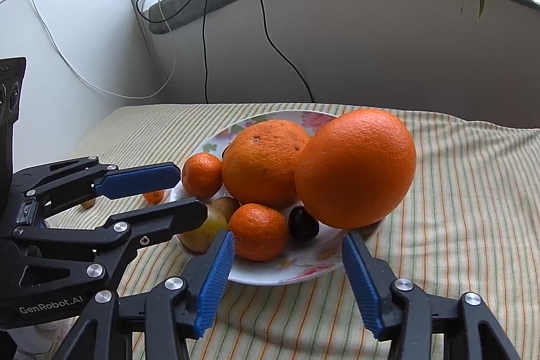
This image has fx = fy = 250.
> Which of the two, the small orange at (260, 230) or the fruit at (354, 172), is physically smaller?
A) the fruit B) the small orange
B)
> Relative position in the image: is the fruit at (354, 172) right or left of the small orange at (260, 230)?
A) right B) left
A)
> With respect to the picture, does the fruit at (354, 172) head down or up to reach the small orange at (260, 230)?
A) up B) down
B)
